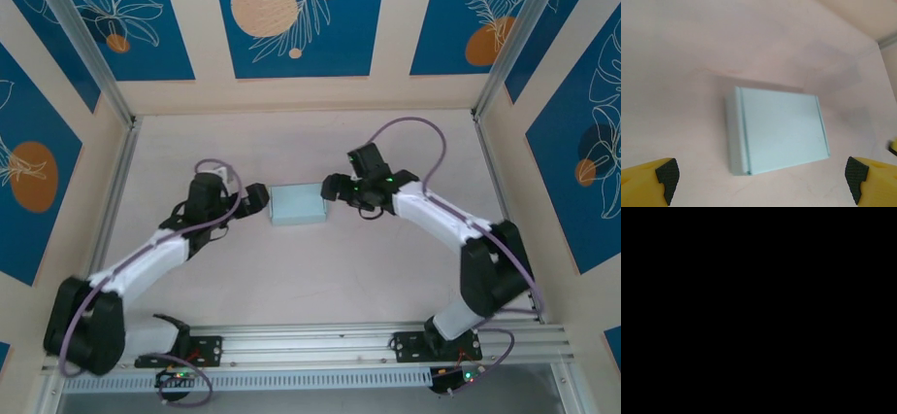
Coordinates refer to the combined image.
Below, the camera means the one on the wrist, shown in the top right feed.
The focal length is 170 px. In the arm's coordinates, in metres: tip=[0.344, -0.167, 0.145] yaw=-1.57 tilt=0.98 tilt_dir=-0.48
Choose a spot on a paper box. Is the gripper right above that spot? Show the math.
Paper box: pixel (778, 131)
Spot straight below the gripper: (698, 169)
Gap right in the picture ≈ 0.084 m
Gap up in the picture ≈ 0.045 m
Picture right, in the arm's axes = (cos(yaw), sin(yaw)) = (cos(-1.57), sin(-1.57)) = (0.001, -1.000)
Picture up, in the arm's axes = (-sin(yaw), cos(yaw)) = (1.000, 0.001)
Move = gap right × picture right + gap up × picture up = 0.084 × (0.001, -1.000) + 0.045 × (1.000, 0.001) = (0.045, -0.084) m
New position = tip + move = (0.344, -0.167) + (0.045, -0.084) = (0.389, -0.251) m
Distance to move = √(0.045² + (-0.084)²) = 0.095 m
Lined up (within 0.02 m)? 0.095 ≥ 0.02, so no
